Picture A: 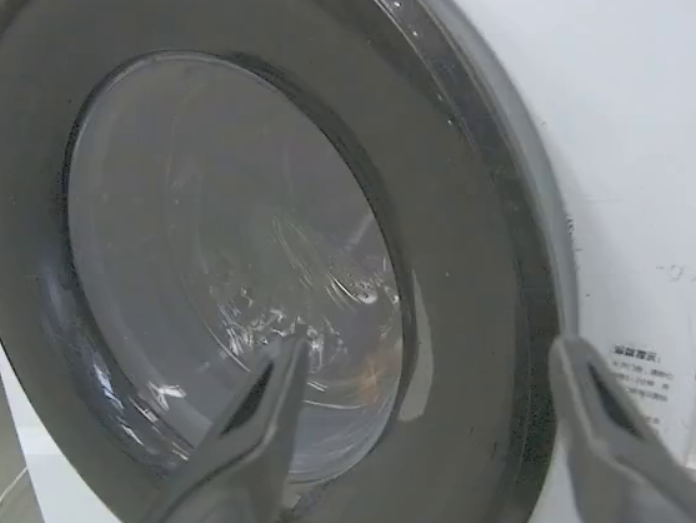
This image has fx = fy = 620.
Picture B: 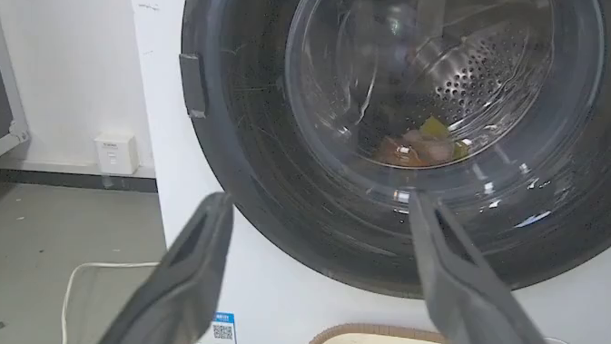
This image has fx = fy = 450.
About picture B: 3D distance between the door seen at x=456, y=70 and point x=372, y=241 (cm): 21
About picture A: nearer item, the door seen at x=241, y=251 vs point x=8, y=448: door seen at x=241, y=251
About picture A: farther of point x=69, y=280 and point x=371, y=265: point x=69, y=280
